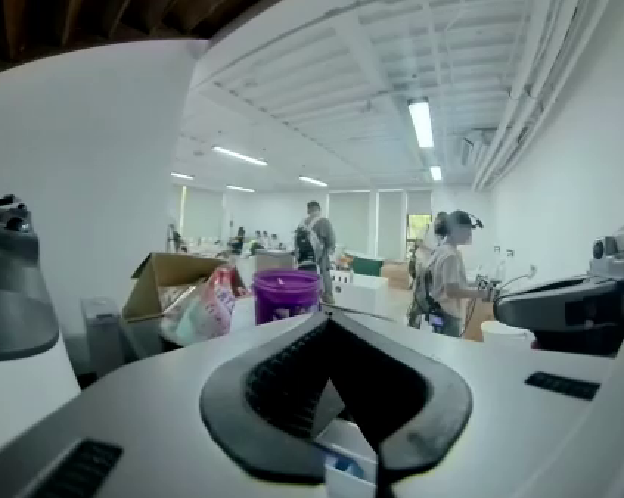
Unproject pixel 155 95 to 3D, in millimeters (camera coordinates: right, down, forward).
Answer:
(-1076, -968, 1098)

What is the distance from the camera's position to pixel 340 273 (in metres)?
3.373

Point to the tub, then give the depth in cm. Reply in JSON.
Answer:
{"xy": [286, 296], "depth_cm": 46.6}

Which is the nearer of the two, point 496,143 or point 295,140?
point 496,143

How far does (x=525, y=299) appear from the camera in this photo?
138 millimetres

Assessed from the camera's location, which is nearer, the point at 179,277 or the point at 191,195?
the point at 179,277

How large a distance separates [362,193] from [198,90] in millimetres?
4189

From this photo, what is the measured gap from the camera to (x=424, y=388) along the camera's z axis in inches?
2.23

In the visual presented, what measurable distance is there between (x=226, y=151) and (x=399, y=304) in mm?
4018

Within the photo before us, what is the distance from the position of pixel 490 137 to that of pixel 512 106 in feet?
4.495

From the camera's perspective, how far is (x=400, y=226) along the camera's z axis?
4978 mm

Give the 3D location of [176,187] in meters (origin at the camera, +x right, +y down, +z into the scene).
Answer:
(-3.006, -1.238, 4.394)

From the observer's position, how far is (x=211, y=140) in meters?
3.413

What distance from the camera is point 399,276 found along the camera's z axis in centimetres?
455.4

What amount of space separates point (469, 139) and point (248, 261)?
16.177ft

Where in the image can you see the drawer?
(351, 472)

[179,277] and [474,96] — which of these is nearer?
[179,277]

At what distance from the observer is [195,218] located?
464.4 cm

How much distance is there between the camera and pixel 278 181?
15.653ft
